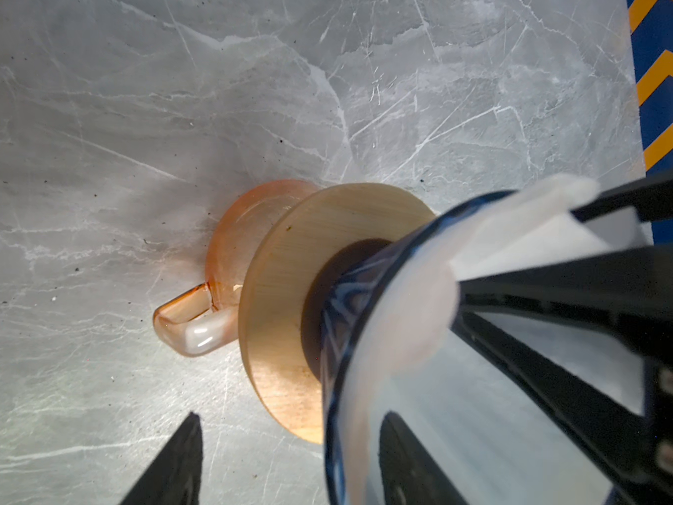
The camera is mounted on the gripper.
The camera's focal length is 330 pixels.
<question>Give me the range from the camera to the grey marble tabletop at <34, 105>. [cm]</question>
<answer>around 14.4 centimetres</answer>
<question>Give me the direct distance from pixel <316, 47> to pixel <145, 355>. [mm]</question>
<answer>around 210 millimetres</answer>
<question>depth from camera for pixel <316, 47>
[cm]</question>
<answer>around 21.6 centimetres</answer>
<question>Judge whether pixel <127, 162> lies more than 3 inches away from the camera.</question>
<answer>yep</answer>
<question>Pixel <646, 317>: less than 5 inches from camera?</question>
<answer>yep</answer>
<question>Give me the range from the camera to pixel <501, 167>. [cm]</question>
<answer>around 31.9 centimetres</answer>
